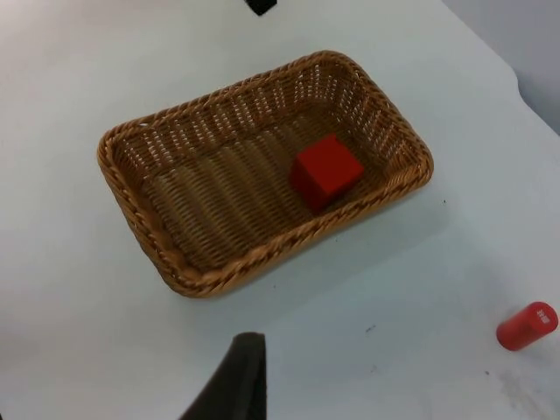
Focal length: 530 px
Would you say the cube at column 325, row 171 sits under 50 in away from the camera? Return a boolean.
true

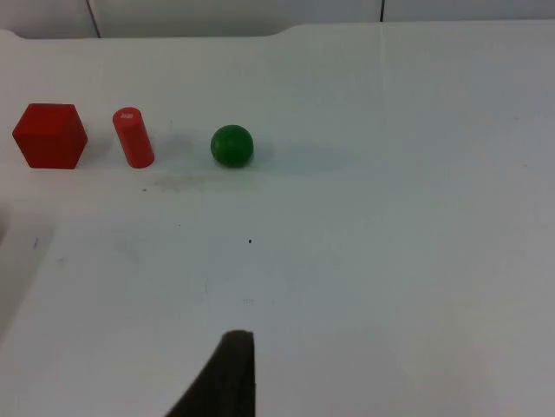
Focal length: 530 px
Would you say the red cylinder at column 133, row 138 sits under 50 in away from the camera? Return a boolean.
true

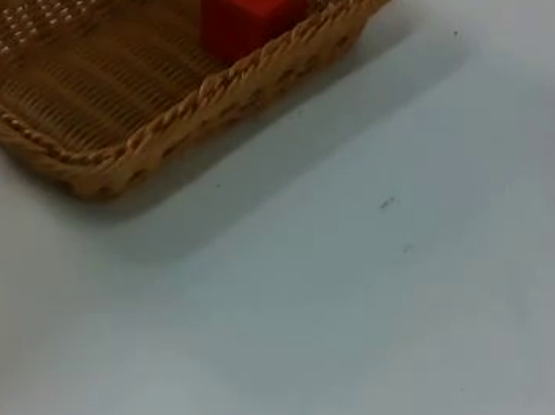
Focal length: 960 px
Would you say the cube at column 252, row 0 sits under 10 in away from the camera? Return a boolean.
false

